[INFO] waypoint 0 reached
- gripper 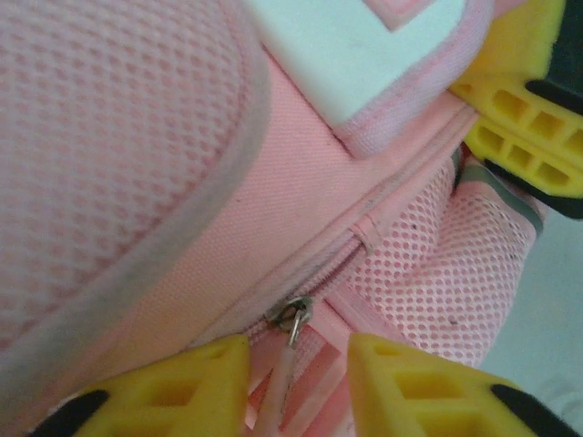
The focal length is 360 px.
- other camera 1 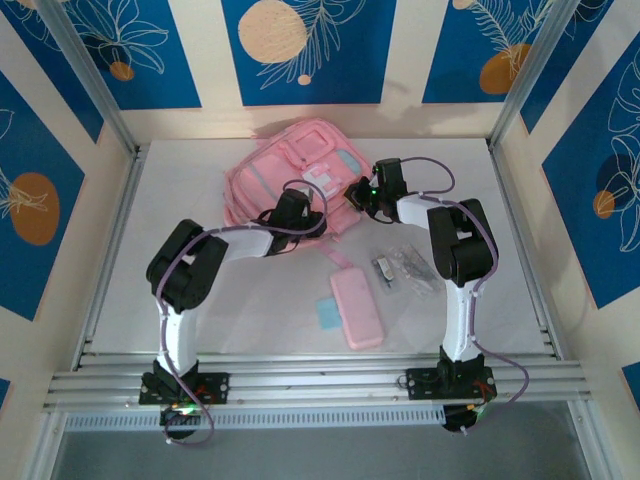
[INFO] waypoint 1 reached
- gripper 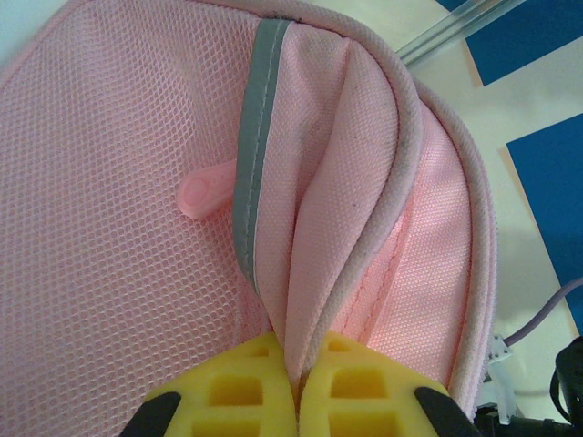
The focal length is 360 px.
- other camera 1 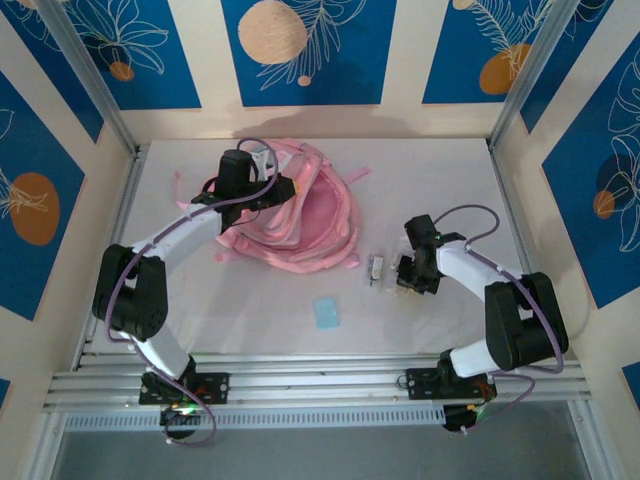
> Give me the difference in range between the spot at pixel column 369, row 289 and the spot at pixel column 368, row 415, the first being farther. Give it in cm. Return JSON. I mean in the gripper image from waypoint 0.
{"answer_cm": 4.0}
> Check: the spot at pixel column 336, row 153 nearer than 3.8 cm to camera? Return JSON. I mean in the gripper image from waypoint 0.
{"answer": false}
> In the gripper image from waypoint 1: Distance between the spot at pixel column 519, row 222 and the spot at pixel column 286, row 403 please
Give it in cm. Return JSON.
{"answer_cm": 69.0}
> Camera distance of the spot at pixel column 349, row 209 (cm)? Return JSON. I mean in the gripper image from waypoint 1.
{"answer_cm": 7.7}
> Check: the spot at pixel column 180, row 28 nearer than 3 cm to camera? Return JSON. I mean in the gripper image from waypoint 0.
{"answer": false}
